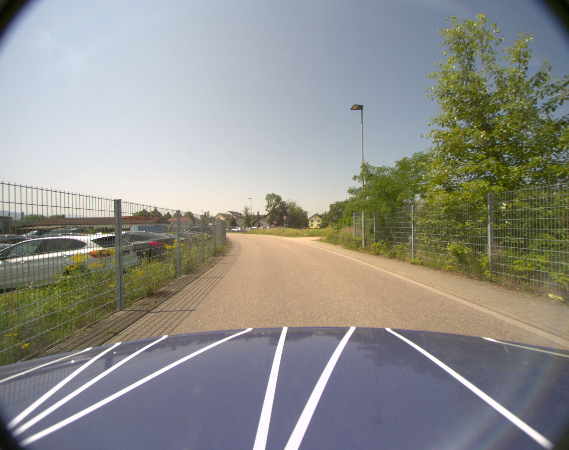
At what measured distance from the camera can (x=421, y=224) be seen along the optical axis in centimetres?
698

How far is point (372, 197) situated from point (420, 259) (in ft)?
9.58

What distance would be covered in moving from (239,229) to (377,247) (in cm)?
4521

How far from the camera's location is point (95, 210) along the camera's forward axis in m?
3.33

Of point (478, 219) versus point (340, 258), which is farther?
point (340, 258)

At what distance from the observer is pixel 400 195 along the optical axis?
812 cm

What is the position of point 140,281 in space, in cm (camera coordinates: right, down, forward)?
(-325, 122, 448)

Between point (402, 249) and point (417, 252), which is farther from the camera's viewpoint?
point (402, 249)

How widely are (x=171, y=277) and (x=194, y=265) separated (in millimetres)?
1474

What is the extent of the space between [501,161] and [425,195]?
3.15 metres

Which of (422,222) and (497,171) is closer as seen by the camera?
(497,171)

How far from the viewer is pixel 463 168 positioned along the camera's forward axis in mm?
6132

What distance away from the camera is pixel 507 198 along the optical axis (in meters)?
4.60

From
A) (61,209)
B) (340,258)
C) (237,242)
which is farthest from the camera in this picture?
(237,242)

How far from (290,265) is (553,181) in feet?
24.7

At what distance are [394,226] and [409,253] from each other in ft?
7.67

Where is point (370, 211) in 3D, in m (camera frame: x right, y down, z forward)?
(3.64, -0.66, 8.57)

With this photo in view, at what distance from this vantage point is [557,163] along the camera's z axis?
498 centimetres

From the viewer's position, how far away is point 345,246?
13.0 m

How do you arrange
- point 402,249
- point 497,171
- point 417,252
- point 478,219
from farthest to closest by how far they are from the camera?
1. point 402,249
2. point 417,252
3. point 497,171
4. point 478,219

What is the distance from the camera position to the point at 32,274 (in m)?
5.49

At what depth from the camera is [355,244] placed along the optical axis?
11.3m

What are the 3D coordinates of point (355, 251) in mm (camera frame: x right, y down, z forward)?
(3687, 1303, 10611)
